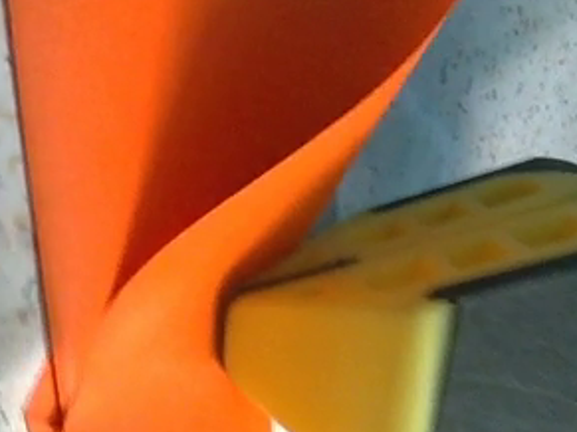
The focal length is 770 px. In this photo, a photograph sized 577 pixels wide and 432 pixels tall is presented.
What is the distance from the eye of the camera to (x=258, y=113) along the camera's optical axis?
12.5 cm

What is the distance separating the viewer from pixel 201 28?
0.113 meters

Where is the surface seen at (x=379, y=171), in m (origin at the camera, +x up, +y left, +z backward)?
(0.009, -0.019, -0.172)

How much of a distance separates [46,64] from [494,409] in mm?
76

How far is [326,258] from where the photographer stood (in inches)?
5.30

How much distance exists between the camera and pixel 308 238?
0.482ft

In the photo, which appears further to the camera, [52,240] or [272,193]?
[272,193]

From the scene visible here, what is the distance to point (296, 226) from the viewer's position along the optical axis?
13.3 cm

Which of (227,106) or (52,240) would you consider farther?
(227,106)

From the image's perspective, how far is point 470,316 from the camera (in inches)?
4.23

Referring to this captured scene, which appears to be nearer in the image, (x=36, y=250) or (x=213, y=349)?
(x=36, y=250)

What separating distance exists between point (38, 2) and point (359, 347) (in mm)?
64

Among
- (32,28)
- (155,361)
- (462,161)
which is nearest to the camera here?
(32,28)

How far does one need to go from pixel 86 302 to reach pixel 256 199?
31 millimetres

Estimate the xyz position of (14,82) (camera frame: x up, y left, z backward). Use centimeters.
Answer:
(1.6, 3.3, -9.1)

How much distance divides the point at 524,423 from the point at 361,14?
69mm

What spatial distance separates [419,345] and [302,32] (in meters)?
0.054

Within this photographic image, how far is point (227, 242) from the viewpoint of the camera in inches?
4.72

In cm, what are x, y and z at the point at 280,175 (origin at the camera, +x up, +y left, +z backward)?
(0.6, 0.1, -11.9)

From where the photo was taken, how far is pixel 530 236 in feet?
0.400

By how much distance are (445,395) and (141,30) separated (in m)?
0.065

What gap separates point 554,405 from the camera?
11.2 cm

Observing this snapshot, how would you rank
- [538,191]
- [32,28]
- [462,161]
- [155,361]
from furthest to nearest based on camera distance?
[462,161] > [538,191] > [155,361] > [32,28]
